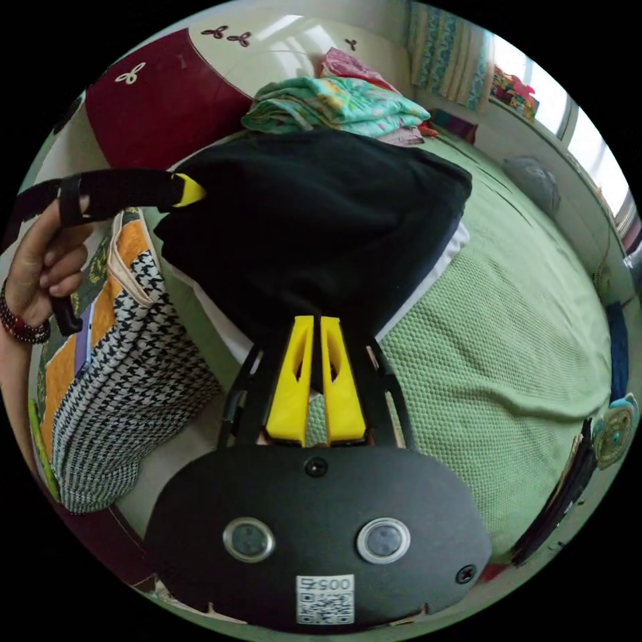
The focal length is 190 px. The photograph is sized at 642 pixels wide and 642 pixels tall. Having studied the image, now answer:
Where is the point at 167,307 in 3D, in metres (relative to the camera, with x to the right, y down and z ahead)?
(-0.280, -0.032, 0.267)

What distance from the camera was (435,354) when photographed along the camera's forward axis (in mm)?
193

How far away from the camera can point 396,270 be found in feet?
0.53

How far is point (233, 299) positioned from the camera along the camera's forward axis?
167 millimetres

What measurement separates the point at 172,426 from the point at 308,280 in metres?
0.78

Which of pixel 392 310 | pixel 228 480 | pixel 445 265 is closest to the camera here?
pixel 228 480

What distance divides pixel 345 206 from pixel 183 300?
0.25 meters

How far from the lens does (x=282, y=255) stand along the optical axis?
0.16 metres

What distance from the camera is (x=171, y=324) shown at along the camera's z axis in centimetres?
28.5

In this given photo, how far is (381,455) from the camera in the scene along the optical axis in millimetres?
47

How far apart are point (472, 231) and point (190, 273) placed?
1.479ft

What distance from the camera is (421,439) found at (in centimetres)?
17.1

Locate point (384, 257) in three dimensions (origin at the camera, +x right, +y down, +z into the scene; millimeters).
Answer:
(56, -63, 160)

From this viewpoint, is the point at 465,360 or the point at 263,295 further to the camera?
the point at 465,360

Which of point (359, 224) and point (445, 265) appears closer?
point (359, 224)

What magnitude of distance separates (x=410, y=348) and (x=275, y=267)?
0.17 metres

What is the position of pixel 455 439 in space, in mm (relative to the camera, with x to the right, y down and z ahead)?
(158, 135, 166)

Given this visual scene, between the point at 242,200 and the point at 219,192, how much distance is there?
0.03 metres

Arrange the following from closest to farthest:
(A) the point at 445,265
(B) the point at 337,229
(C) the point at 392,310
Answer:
(B) the point at 337,229 < (C) the point at 392,310 < (A) the point at 445,265

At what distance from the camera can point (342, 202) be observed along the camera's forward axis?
15.8 centimetres

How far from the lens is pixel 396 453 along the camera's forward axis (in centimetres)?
4.7

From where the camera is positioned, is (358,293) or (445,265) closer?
(358,293)

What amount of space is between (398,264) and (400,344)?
0.295ft
